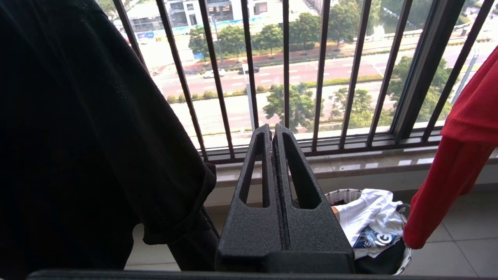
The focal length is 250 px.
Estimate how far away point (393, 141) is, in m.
1.175
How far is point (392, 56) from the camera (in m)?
0.942
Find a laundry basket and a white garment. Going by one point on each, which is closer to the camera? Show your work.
Laundry basket: at (348, 195), depth ≈ 102.3 cm
White garment: at (370, 221), depth ≈ 90.4 cm
Compare the depths: 90.4 < 102.3
Closer: white garment
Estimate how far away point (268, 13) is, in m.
0.847
